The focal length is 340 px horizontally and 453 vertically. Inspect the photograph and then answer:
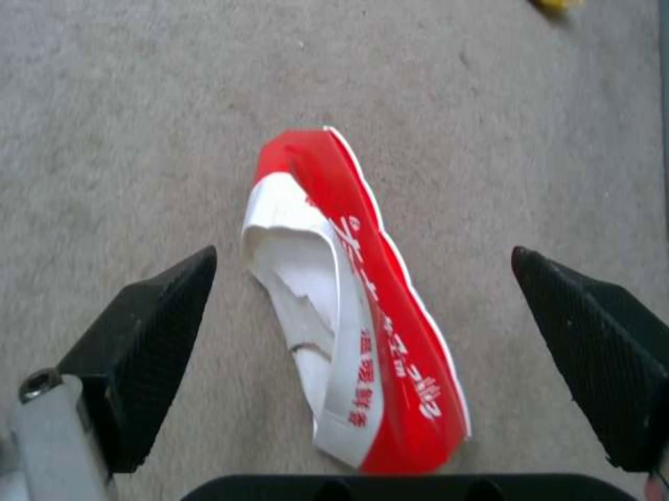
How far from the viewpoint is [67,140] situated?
7.11 inches

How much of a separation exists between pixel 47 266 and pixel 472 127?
309 mm

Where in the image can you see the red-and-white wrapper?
(362, 307)

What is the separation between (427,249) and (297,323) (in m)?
0.11

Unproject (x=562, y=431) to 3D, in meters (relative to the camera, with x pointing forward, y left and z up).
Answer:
(0.230, -0.155, -0.093)

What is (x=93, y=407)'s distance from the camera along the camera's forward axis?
66mm

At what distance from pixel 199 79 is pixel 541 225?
0.28m

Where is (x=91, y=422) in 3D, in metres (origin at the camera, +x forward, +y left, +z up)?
(0.066, 0.047, -0.025)

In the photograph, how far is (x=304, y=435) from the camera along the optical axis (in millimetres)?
179

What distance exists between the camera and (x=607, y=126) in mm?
389

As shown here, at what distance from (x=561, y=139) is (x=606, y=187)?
5.7 centimetres

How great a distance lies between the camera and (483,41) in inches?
14.51

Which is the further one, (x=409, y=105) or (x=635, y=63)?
(x=635, y=63)

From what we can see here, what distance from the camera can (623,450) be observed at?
0.08 metres

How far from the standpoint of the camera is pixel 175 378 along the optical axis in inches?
3.62

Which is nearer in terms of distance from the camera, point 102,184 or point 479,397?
point 102,184

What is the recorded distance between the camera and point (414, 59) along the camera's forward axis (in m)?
0.31

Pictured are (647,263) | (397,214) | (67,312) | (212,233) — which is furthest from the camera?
(647,263)
